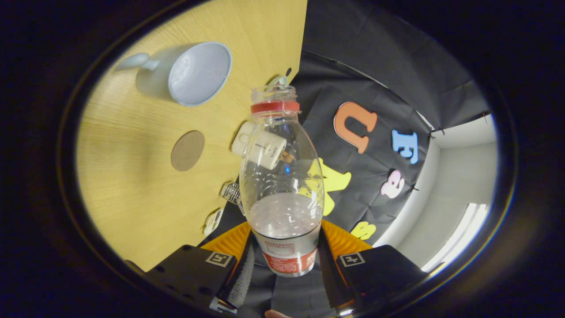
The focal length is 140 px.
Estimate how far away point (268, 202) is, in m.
0.089
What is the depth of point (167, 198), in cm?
27.0
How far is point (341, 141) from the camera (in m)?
0.846
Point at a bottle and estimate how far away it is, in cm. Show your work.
Pixel: (281, 179)
Opposite edges: (239, 183), (322, 178)
Span in the image = √((322 − 239)² + (183 − 178)²) = 83 px
Real span ≈ 5.6 cm
Distance = focal length × real span / span in the image = 140 × 5.6 / 83 = 9.4 cm
